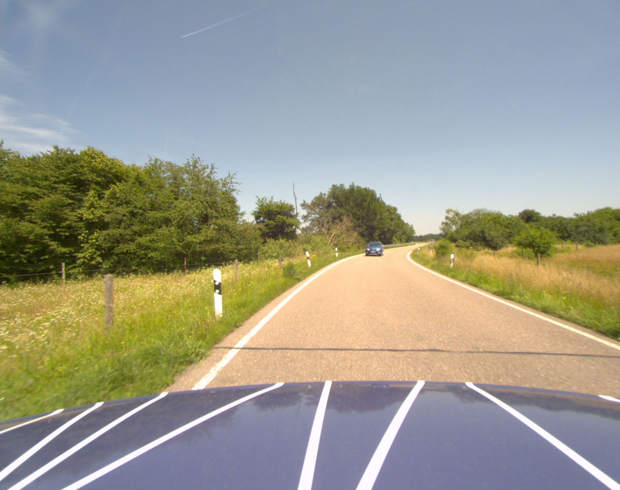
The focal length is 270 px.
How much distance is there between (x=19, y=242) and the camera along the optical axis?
1814 centimetres

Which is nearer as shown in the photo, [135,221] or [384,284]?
[384,284]

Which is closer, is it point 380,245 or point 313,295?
point 313,295

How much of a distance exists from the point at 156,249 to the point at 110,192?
5.12 m

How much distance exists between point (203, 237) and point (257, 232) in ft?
25.1

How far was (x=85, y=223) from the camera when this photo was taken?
19.8 metres

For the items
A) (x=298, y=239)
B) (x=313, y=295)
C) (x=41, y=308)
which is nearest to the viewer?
(x=313, y=295)

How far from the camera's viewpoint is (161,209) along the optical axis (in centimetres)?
2263

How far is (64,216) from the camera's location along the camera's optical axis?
19.3 meters

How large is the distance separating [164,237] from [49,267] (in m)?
6.52

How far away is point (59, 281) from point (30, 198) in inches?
243

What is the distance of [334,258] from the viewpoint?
20065 mm

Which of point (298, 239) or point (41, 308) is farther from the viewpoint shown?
point (298, 239)

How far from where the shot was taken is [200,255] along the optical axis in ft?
82.4

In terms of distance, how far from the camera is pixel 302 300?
763 centimetres

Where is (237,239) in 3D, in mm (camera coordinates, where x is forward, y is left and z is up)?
(25705, 6535, 491)

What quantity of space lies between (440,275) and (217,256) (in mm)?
19130

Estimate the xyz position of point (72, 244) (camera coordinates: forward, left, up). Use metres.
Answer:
(20.64, 16.64, 0.06)

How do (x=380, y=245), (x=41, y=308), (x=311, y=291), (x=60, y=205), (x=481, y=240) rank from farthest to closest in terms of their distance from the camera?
(x=481, y=240)
(x=380, y=245)
(x=60, y=205)
(x=41, y=308)
(x=311, y=291)

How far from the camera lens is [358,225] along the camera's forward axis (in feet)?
155

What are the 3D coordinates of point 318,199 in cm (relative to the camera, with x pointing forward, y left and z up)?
(5188, -185, 858)

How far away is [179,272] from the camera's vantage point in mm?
22585

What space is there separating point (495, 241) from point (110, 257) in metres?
49.4
